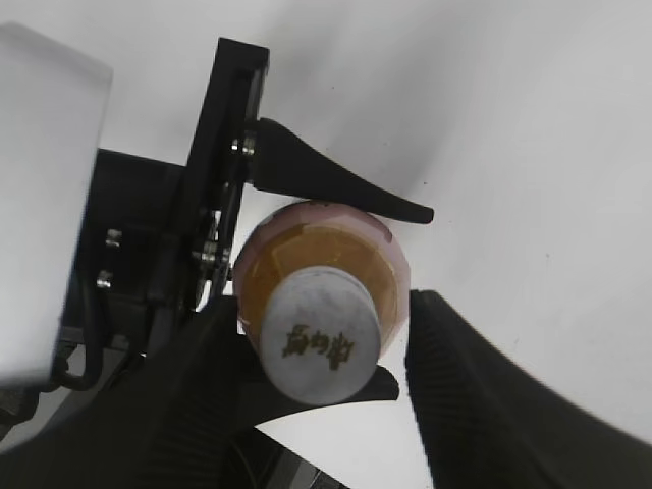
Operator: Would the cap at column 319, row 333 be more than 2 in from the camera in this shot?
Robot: Yes.
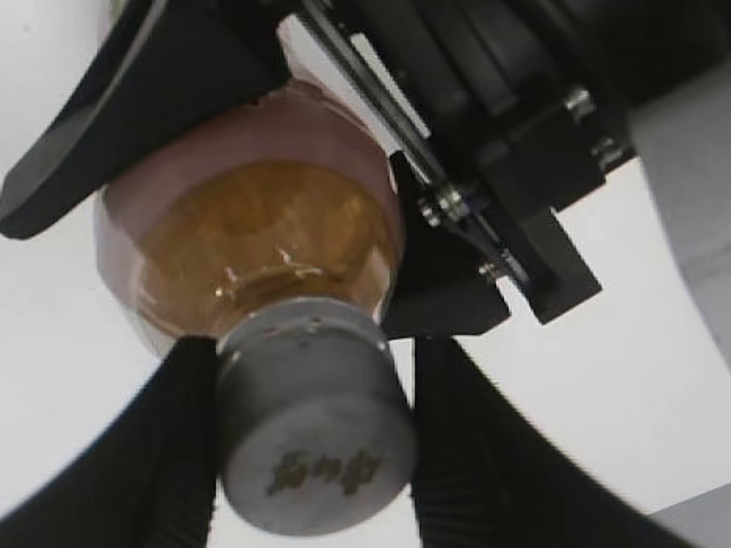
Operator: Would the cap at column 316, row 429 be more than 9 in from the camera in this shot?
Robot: No.
